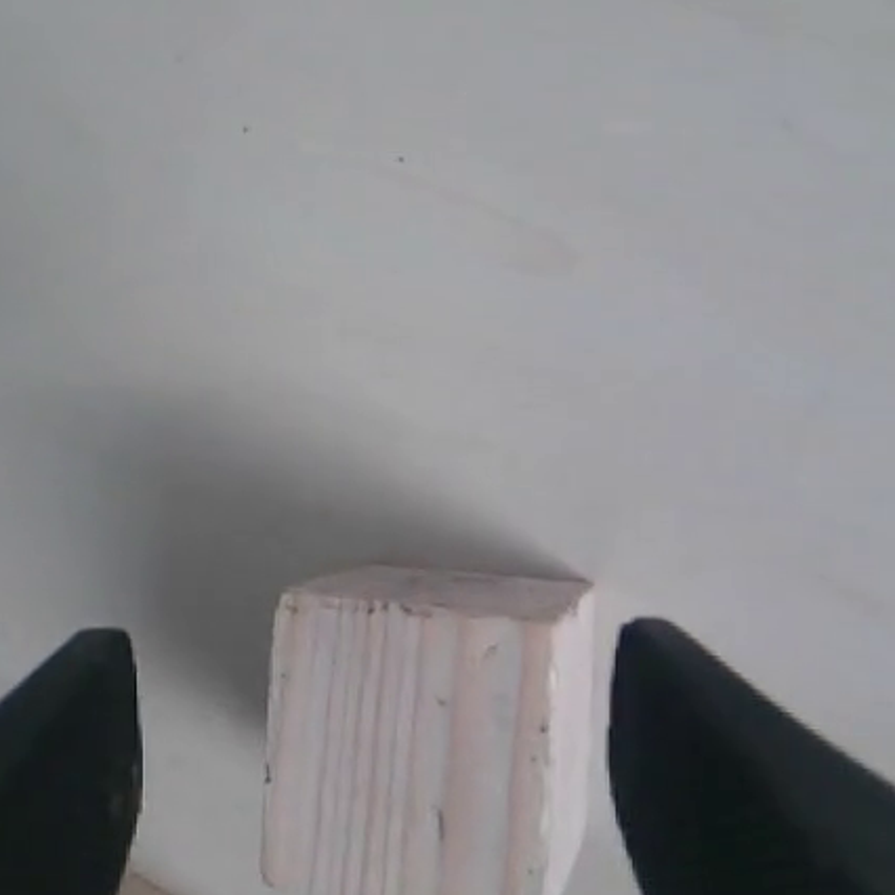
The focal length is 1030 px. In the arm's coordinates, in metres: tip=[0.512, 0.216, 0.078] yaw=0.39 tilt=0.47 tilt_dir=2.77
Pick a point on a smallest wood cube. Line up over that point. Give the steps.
Smallest wood cube: pixel (429, 711)
Spot straight below the gripper: (485, 602)
Error right in the image: about -0.008 m
Error up in the image: about -0.018 m
Image right, in the arm's axes = (cos(yaw), sin(yaw)) = (cos(0.39), sin(0.39)) = (0.925, 0.380)
Image up, in the arm's axes = (-sin(yaw), cos(yaw)) = (-0.380, 0.925)
Move = error right * image right + error up * image up = -0.008 * (0.925, 0.380) + (-0.018) * (-0.380, 0.925) = (-0.001, -0.020) m
Goal = tip + move = (0.512, 0.216) + (-0.001, -0.020) = (0.511, 0.196) m
Length of the move = sqrt((-0.001)^2 + (-0.020)^2) = 0.02002 m
Lined up already (within 0.02 m)? 0.02002 >= 0.02, so no
